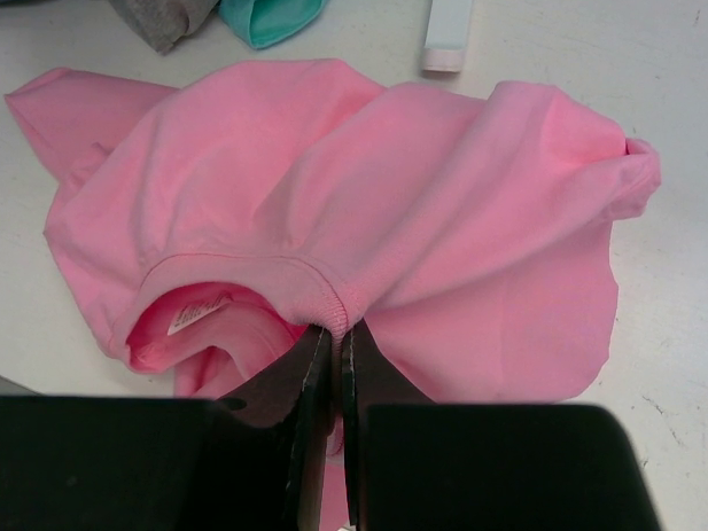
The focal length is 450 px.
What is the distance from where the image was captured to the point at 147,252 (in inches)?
8.75

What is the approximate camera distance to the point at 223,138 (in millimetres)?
241

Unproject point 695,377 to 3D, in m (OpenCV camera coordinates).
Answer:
(0.223, 0.073, 0.285)

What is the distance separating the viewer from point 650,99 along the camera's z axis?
1.077 ft

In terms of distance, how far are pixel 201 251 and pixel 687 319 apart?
0.31 m

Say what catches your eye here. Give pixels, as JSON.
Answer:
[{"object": "bright pink fabric t-shirt", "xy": [440, 198]}]

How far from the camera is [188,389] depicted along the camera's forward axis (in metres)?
0.26

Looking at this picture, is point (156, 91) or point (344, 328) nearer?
point (344, 328)

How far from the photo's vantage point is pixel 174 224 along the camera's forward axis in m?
0.22

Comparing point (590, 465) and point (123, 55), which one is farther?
point (123, 55)

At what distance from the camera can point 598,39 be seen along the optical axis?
34.1cm

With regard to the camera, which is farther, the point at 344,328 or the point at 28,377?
the point at 28,377

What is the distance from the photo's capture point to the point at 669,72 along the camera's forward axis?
13.06 inches

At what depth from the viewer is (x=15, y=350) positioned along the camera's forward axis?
0.32 meters

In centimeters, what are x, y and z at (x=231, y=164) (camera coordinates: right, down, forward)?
(-6.4, -5.3, 23.5)

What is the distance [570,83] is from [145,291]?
0.33m

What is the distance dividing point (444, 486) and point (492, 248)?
157 millimetres

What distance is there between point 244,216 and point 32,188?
22.8cm
